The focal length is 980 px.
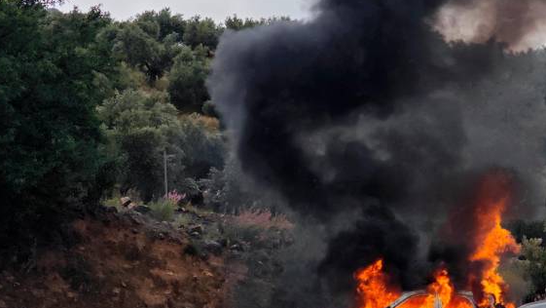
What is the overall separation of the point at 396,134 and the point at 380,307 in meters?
5.14

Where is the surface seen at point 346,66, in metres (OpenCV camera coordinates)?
(1.56, -1.84, 20.83)

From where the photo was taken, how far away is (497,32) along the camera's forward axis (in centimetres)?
2069

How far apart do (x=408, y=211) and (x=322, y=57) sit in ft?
12.4

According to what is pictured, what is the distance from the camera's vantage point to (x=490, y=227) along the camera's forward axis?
62.0ft

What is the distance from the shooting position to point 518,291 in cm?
1965

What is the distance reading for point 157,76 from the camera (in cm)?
5716

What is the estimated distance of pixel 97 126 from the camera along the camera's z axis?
20.8 m

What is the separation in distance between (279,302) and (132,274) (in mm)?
3813

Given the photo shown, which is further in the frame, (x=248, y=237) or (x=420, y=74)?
(x=248, y=237)

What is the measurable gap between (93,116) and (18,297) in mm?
4015

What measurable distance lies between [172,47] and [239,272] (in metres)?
37.9

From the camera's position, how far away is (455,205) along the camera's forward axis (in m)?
19.6

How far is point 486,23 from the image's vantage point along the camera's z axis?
68.4 feet

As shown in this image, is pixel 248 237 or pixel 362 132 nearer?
pixel 362 132

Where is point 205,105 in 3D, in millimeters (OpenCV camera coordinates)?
(-3233, -2320, 47270)

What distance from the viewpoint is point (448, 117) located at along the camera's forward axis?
66.9 ft

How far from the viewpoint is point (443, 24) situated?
21.2 metres

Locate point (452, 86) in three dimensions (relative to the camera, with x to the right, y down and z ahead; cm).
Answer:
(372, -141, 2056)

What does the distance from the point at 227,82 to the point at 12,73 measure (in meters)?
4.90
